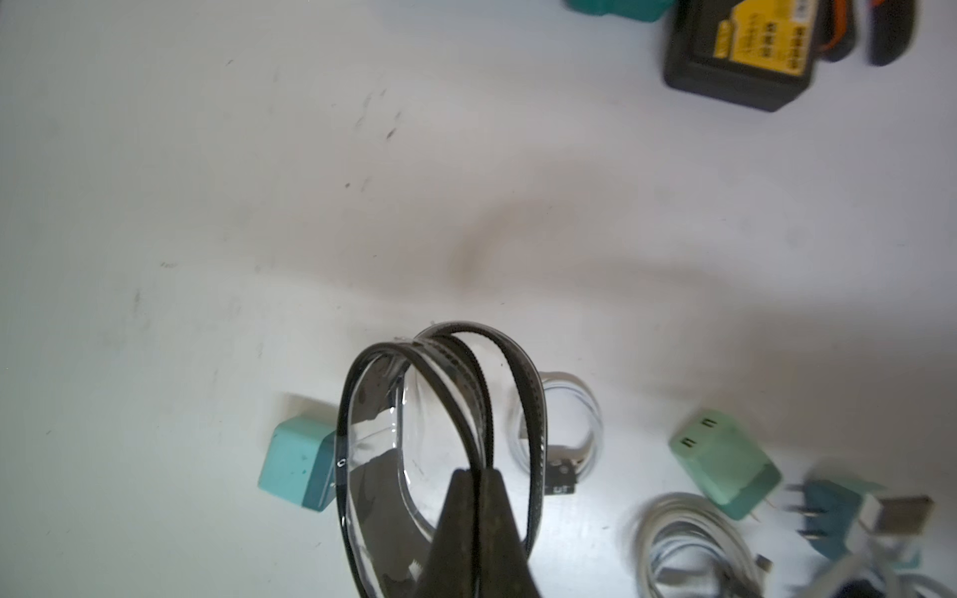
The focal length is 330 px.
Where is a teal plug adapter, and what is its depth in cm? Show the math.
Pixel: (735, 476)
Edge pixels: (697, 486), (751, 439)
Size in the image = √((751 − 697)² + (486 − 439)²) = 72 px
True size ≈ 4.2 cm
Depth = focal length × true size ÷ size in the image = 330 × 4.2 ÷ 72 = 19.2 cm
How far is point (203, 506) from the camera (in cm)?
22.7
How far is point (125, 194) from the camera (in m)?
0.243
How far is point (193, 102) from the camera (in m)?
0.247
